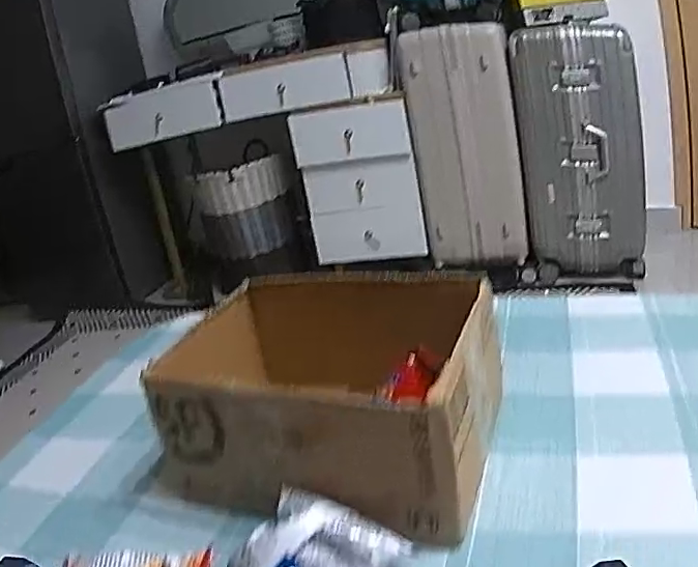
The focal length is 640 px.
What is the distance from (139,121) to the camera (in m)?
2.20

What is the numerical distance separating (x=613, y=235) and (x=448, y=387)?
5.920 ft

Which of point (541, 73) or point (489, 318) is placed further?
point (541, 73)

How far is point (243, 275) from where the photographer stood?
238.0 cm

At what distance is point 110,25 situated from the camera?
238.1cm

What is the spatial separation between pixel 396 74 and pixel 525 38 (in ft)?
1.41

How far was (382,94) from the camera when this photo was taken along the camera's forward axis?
6.575 feet

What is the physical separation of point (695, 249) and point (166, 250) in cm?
210.0

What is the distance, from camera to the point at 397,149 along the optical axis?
205.8cm

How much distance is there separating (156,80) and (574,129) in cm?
145.6

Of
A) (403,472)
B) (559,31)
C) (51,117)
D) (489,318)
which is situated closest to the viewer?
(403,472)

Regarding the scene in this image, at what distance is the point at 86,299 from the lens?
253.8 cm

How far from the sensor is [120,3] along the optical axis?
2.43 metres

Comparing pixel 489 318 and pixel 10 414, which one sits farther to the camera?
pixel 10 414

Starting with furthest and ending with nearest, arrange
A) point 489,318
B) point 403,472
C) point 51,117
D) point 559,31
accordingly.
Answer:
point 51,117, point 559,31, point 489,318, point 403,472

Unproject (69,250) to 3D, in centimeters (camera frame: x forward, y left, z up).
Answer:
(246.2, 114.8, 16.7)

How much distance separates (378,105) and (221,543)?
5.839ft

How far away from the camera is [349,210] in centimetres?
219.8

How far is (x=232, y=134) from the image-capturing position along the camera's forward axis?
233.8 centimetres

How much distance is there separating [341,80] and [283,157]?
1.318 ft

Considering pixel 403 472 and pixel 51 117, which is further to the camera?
pixel 51 117

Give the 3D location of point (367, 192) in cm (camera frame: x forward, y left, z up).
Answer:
(214.9, -6.3, 31.1)

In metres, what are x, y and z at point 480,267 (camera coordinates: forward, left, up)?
(2.141, -0.445, 0.059)
